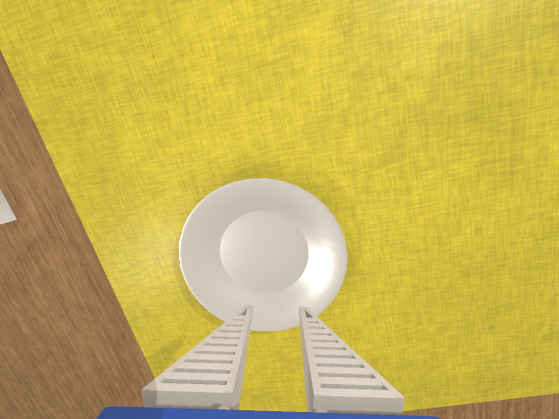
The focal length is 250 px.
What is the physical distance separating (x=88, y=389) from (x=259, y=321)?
1.908 m

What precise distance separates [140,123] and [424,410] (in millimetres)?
1951

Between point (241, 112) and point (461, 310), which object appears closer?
point (241, 112)

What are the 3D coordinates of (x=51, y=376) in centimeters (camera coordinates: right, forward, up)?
(-136.0, 147.5, -100.0)

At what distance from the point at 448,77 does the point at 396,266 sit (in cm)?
19.6

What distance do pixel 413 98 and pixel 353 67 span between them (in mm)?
64

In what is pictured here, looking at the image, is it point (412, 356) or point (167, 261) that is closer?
point (167, 261)

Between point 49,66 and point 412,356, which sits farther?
point 412,356

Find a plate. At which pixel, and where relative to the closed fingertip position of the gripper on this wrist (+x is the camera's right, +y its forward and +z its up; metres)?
(263,252), offset (-0.016, 0.121, 0.015)

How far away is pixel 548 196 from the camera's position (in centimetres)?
25.2

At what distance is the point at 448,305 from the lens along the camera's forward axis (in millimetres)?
291

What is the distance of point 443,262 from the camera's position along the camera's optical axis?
27.7 centimetres

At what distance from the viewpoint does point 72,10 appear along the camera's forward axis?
8.92 inches

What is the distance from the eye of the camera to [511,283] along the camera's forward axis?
0.917 feet

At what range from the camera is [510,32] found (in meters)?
0.215

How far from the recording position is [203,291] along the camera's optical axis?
0.280 m

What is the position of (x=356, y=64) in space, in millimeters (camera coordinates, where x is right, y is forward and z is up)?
(71, 227, 134)

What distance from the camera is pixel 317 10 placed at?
0.713 ft
